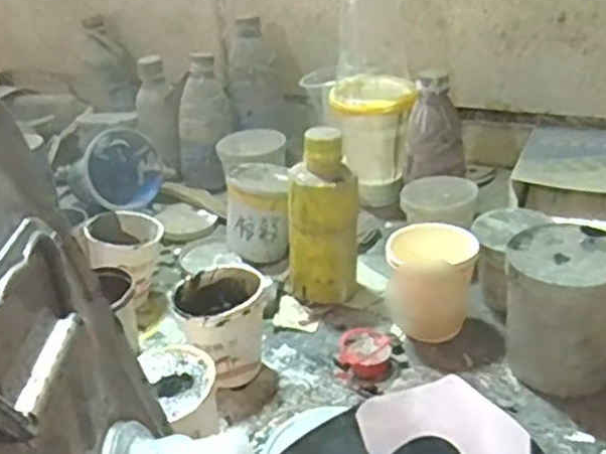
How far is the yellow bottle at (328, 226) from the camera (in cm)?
65.1
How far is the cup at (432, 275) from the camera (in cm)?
61.4
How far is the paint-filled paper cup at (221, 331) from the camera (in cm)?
60.8
